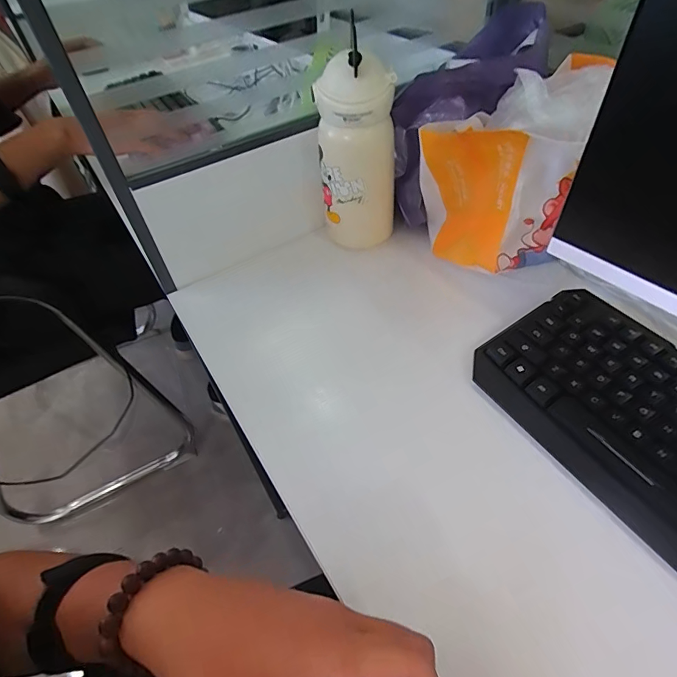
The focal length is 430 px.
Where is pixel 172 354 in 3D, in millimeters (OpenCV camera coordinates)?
(-575, 54, 1505)

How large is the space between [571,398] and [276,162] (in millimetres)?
396

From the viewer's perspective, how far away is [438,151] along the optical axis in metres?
0.431

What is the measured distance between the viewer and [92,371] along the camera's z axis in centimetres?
147.7

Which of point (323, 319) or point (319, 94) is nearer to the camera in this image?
point (319, 94)

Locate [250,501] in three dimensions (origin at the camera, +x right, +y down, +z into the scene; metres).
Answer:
(-0.250, 0.462, 1.231)

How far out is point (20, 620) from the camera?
28.7 centimetres

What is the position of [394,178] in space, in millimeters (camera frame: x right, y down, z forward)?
(67, -190, 515)

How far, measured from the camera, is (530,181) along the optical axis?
412 mm

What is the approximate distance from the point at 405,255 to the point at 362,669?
16.23 inches

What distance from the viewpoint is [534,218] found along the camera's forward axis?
0.437 metres

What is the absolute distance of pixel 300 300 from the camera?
568 mm

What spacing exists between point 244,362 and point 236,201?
214 millimetres

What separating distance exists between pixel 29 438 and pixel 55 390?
7.53 inches

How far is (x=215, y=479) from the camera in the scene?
1232 millimetres

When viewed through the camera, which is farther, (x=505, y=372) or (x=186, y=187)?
(x=186, y=187)

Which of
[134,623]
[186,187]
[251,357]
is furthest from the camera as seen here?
[251,357]

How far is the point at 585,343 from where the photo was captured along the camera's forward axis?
0.381 meters

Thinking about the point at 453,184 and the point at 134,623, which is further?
the point at 453,184

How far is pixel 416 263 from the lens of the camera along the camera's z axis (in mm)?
510

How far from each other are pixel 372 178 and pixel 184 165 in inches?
8.19

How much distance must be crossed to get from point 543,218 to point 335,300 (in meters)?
0.250

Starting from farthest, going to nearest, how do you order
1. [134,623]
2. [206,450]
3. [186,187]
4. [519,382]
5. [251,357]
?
[206,450], [251,357], [186,187], [519,382], [134,623]
